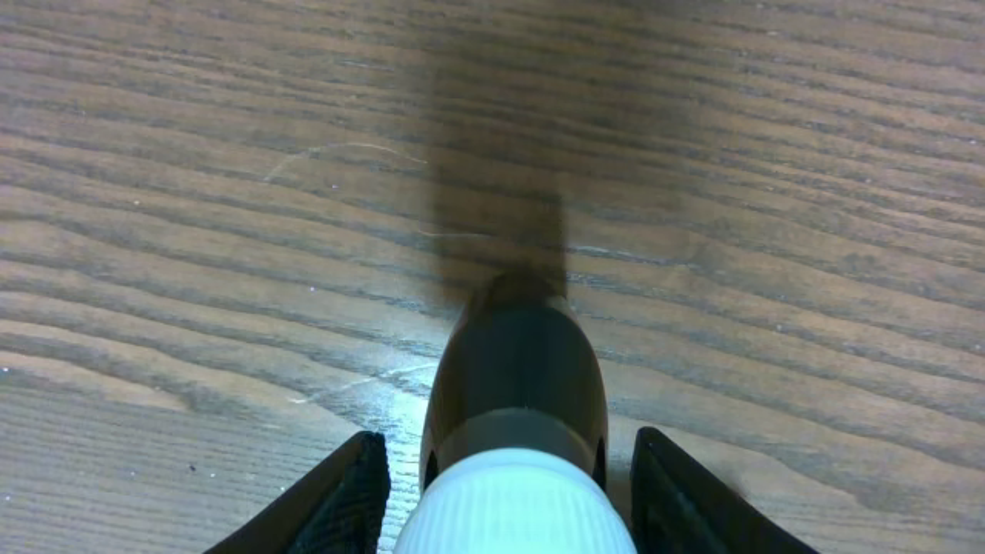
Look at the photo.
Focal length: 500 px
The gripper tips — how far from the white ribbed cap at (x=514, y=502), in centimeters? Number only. 4
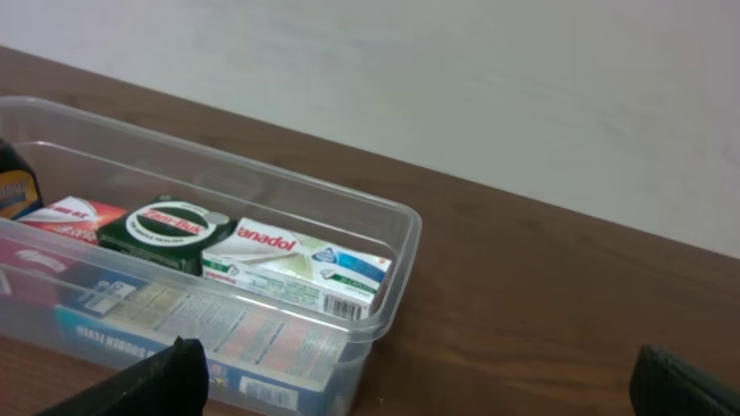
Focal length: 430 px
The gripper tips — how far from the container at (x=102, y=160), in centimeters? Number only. 35
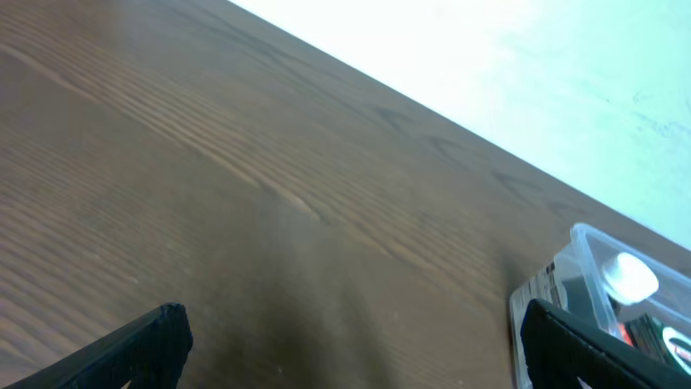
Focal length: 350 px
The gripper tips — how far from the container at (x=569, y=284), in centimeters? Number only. 24
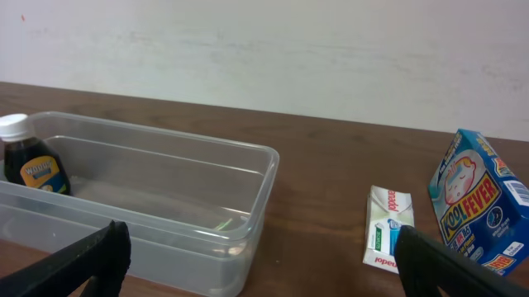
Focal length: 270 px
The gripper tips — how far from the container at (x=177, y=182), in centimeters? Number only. 28
